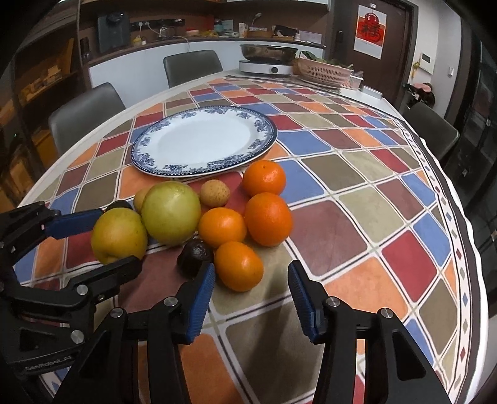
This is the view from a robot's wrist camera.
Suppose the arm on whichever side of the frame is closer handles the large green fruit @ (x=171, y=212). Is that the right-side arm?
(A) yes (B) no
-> B
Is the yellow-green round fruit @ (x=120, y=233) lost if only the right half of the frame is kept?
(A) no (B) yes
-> B
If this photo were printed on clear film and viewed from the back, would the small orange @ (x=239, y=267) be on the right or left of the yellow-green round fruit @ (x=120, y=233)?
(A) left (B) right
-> A
